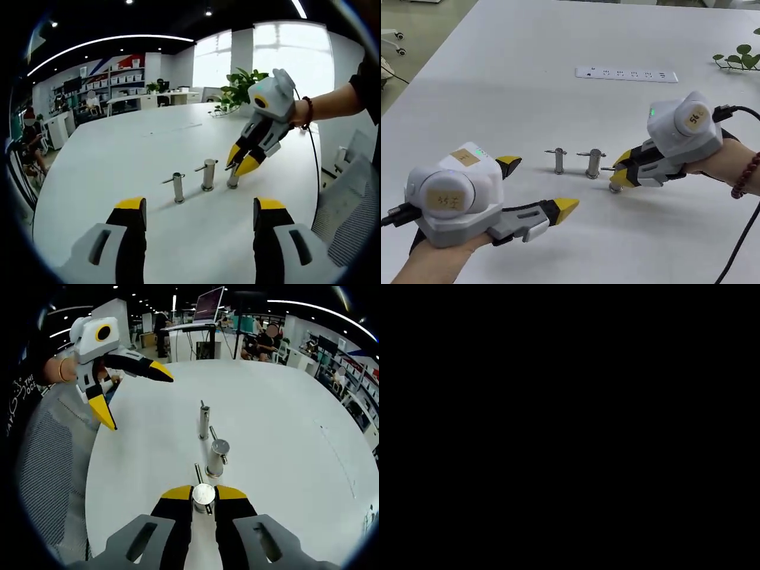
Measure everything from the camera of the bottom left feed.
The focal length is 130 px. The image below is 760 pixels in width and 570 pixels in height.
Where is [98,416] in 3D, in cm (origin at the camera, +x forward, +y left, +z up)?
(10.8, 11.1, 1.5)

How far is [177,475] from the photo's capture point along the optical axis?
0.173m

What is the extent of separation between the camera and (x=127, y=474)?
170mm

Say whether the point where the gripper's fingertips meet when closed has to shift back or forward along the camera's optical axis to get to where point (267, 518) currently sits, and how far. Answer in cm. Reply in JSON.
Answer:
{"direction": "back", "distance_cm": 7.7}

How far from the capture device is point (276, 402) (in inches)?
11.69

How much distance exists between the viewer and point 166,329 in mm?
418

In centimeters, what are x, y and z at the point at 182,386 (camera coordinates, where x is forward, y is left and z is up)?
(33.9, 4.2, 12.6)

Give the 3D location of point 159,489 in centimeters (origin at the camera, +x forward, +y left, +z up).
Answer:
(15.8, 5.3, -8.4)

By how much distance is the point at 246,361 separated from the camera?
0.538 meters

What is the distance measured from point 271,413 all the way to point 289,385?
0.907 feet

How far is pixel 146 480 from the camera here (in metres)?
0.165

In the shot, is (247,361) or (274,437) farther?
(247,361)

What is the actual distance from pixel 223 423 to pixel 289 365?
3.649m

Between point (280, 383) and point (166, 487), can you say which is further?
point (280, 383)

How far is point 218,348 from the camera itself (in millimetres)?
1761

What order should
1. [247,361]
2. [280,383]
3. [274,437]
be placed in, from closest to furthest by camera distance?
[274,437] → [280,383] → [247,361]

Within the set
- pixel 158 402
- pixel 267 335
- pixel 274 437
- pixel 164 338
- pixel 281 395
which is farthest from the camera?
pixel 164 338

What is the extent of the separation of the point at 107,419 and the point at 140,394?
233mm

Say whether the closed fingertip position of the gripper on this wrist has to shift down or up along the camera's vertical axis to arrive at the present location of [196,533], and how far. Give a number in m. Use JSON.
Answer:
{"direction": "down", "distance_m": 0.069}

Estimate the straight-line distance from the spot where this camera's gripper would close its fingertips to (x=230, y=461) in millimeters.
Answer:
80

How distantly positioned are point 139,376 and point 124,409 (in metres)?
0.199

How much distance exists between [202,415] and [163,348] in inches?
142.95

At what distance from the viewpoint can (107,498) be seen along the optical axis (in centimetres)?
13.8

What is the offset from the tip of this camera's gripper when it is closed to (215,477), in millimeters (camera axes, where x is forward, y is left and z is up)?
(45, -22, -6)

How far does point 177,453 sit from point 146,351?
4715 millimetres

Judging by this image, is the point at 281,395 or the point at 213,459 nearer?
the point at 213,459

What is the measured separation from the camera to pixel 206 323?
435 mm
